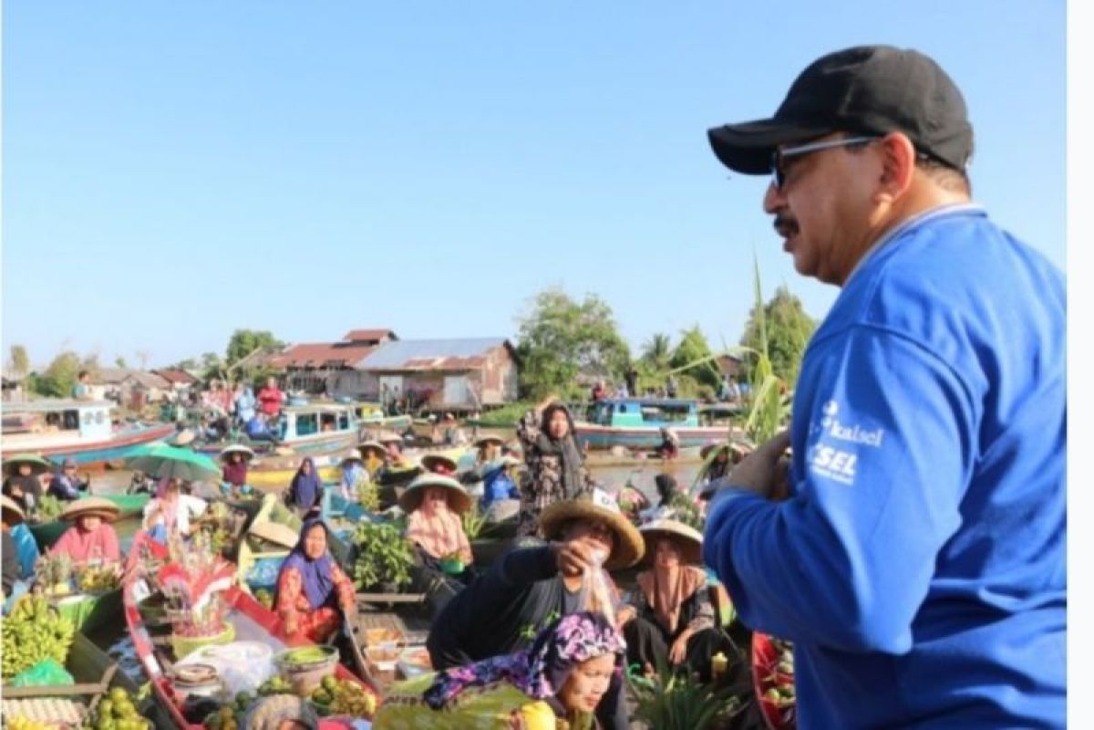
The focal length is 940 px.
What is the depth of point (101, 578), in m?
7.859
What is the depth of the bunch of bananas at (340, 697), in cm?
457.4
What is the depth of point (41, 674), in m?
5.342
